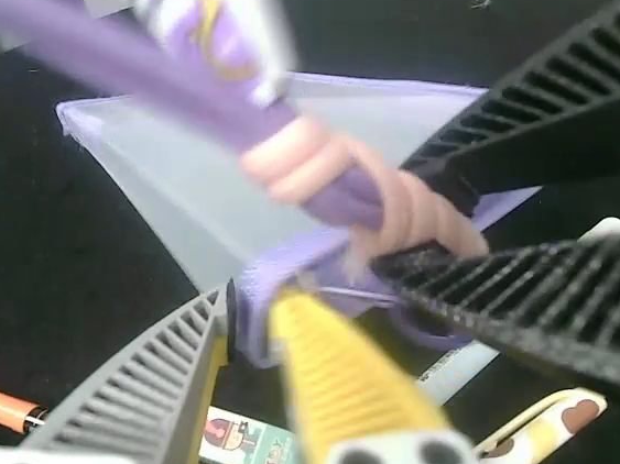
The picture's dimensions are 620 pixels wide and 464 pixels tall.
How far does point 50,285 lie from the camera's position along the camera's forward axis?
0.797 feet

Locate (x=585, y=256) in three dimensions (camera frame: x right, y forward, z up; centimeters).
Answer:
(3.6, 6.7, -0.3)

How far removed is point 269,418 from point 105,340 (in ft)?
0.271

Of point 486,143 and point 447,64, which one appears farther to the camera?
point 447,64

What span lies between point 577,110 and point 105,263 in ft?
0.734

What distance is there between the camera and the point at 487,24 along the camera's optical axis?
15.63 inches

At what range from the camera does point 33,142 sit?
0.326 meters

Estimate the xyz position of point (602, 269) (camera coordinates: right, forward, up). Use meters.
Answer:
(0.037, 0.065, -0.005)

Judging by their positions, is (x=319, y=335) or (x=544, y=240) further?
(x=544, y=240)

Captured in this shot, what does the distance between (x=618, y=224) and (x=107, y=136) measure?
0.295m

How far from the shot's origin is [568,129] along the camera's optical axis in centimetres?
9.0

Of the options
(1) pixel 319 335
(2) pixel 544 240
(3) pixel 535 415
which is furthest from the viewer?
(2) pixel 544 240

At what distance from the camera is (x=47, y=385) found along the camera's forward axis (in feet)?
0.678

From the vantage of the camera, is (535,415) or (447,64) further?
(447,64)

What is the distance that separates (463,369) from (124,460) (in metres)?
0.162

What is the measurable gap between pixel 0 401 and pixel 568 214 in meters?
0.267

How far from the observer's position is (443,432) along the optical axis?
77 mm

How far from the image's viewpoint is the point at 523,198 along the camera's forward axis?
0.869 feet

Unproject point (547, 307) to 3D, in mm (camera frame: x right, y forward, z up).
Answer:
(31, 67, -10)

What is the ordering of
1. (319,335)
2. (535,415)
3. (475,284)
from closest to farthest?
1. (475,284)
2. (319,335)
3. (535,415)

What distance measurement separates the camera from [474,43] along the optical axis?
1.241 feet

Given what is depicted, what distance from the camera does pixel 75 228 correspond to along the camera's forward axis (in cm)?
27.0

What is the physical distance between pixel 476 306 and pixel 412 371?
135 millimetres
